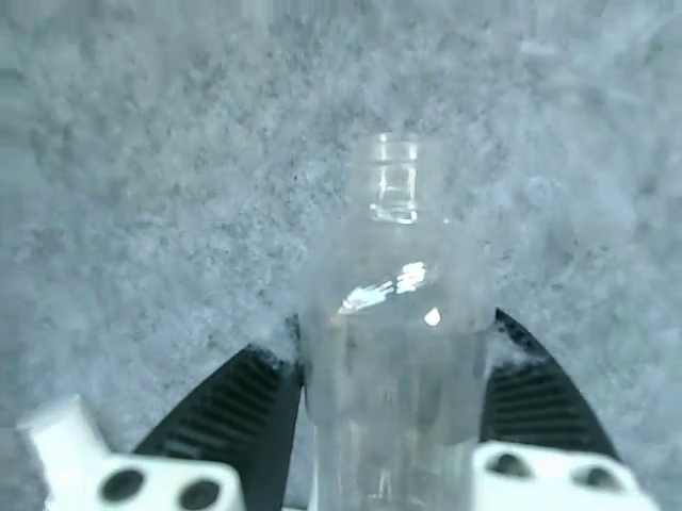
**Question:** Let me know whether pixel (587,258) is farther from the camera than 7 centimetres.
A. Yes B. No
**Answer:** A. Yes

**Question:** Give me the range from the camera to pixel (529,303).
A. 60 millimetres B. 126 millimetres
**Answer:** B. 126 millimetres

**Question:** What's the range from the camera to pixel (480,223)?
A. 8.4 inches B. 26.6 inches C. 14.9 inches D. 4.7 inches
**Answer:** D. 4.7 inches

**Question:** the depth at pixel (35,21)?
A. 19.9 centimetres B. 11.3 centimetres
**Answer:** B. 11.3 centimetres

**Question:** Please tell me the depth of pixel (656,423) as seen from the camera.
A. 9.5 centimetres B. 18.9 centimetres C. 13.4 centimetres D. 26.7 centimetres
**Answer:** C. 13.4 centimetres

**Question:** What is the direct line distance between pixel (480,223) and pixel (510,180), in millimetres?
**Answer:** 12 millimetres

